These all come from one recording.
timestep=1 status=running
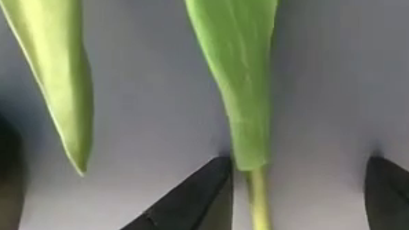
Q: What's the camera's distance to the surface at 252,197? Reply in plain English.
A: The camera is 11.0cm from the surface at 252,197.
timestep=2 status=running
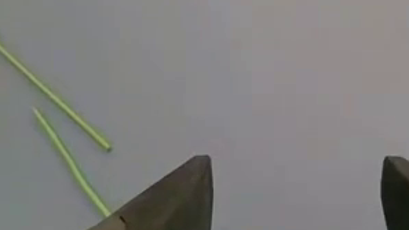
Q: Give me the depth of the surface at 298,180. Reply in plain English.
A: Around 26.0cm.
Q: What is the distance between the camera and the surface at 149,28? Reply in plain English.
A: 34.6cm.
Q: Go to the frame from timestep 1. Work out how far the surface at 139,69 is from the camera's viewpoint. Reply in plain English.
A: Around 10.1cm.
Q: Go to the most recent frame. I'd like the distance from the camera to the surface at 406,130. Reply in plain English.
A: Depth: 24.3cm.
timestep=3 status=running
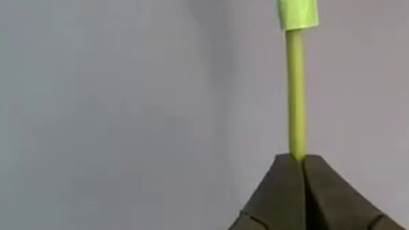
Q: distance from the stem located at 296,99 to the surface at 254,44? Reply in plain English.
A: I'd say 9.7cm.
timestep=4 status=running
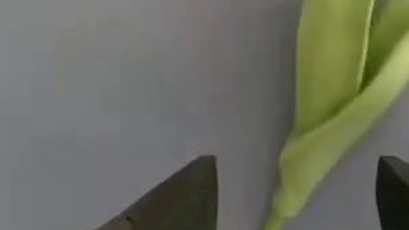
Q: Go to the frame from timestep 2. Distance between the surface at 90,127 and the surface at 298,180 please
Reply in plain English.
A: Around 16.1cm, point to point.
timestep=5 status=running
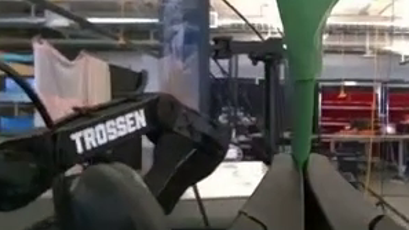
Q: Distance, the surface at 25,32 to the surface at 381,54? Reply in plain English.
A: Somewhere around 399.6cm.
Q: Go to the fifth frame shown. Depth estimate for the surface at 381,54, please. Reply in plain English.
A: 483.5cm from the camera.
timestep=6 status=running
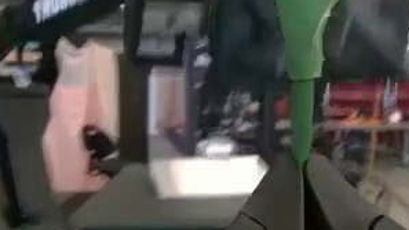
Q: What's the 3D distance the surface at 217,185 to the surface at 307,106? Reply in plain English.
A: Estimated: 96.4cm.
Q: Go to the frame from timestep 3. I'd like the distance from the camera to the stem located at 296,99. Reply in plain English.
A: Its depth is about 11.1cm.
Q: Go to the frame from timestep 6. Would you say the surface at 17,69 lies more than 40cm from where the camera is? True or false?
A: True.
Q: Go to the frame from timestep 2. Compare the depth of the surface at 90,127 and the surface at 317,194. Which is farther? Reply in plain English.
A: It would be the surface at 90,127.
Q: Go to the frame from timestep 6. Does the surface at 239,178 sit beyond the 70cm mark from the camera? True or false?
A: True.
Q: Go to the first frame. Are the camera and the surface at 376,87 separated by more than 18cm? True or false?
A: False.
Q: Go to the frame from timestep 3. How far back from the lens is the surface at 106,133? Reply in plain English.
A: The surface at 106,133 sits about 19.9cm away.
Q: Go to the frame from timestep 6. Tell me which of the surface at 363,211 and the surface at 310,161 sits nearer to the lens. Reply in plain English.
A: The nearer one is the surface at 363,211.
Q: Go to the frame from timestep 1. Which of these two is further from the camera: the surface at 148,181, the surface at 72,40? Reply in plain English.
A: The surface at 148,181 lies farther out.
